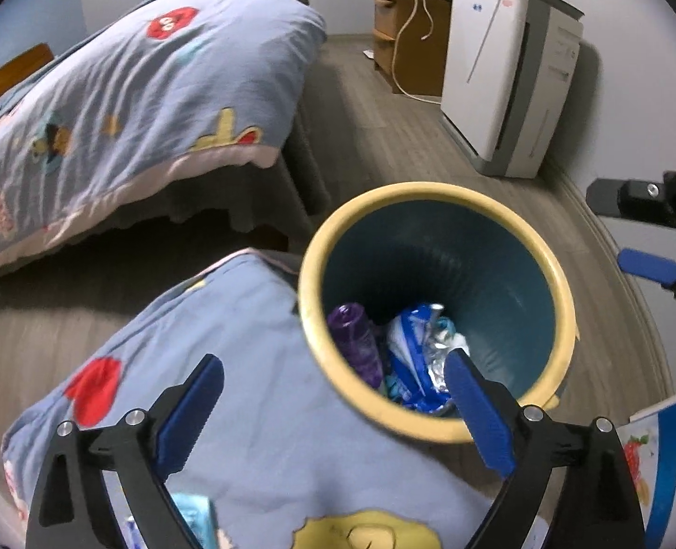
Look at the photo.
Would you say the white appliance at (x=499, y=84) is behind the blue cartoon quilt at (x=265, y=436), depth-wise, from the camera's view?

yes

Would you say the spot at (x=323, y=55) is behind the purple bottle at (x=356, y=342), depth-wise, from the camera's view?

yes

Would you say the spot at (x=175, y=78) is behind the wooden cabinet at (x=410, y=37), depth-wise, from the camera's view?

no

